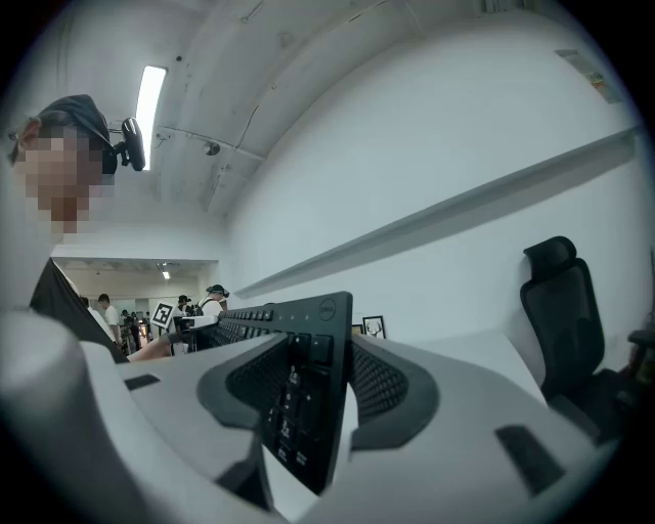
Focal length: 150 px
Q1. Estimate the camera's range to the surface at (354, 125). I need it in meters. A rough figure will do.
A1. 0.92 m

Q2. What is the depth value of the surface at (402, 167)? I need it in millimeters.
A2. 739 mm

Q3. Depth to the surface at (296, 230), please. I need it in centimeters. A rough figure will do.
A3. 132 cm

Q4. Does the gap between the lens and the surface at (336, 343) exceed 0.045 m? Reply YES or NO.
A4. YES

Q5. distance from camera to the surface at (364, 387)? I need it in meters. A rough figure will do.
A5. 0.08 m

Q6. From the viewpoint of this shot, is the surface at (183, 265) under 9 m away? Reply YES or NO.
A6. YES

